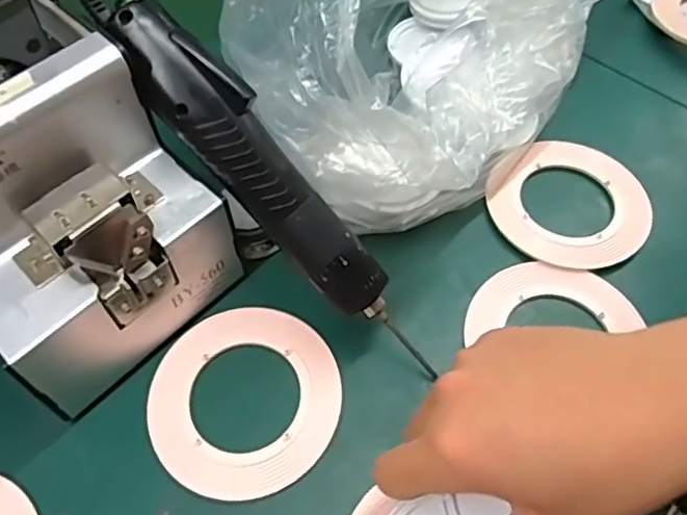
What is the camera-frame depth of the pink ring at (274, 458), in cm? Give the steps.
Edge pixels: (146, 404), (342, 404)
Real span across the view ≈ 10.6 cm
Span in pixels = 342 - 146 = 196 px
Focal length ≈ 630 px
Distance from the camera = focal length · real span / span in pixels = 630 · 10.6 / 196 = 34.1 cm
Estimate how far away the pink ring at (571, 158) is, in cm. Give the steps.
Edge pixels: (487, 205), (651, 205)
Real span across the view ≈ 10.7 cm
Span in pixels = 651 - 487 = 164 px
Distance from the camera = focal length · real span / span in pixels = 630 · 10.7 / 164 = 41.1 cm
